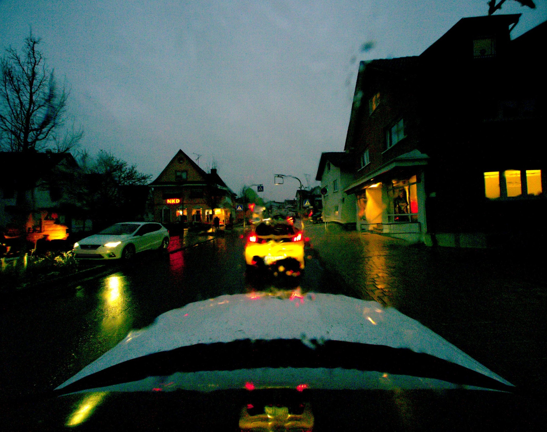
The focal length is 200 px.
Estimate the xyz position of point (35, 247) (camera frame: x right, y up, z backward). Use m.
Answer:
(-11.33, -1.51, -9.59)

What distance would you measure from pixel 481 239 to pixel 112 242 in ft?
46.5

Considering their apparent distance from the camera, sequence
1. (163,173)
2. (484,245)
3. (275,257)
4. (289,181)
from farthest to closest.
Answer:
(163,173) > (289,181) > (484,245) > (275,257)

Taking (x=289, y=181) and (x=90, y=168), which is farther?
(x=289, y=181)

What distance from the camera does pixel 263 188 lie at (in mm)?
28712

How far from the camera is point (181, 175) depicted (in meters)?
34.4

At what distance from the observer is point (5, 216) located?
2354 cm

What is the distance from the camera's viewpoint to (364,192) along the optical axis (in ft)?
49.4

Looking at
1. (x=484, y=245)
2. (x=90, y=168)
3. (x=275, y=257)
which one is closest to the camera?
(x=275, y=257)

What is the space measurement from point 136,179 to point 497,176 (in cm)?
2083

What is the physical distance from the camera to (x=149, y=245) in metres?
9.10

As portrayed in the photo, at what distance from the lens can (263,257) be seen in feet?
17.6

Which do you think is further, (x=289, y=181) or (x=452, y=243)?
(x=289, y=181)

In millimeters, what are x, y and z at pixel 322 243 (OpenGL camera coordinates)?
(2306, -1453, -10358)

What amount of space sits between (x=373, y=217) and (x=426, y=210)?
5.48 metres

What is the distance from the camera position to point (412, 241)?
8.99 meters

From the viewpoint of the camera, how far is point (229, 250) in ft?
30.6

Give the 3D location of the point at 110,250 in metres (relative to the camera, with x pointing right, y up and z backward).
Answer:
(-5.95, -1.26, -7.28)

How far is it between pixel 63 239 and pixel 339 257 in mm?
12637

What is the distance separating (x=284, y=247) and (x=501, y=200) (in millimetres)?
9205

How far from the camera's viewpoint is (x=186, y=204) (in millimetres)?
34320

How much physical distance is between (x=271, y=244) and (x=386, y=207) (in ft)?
28.6
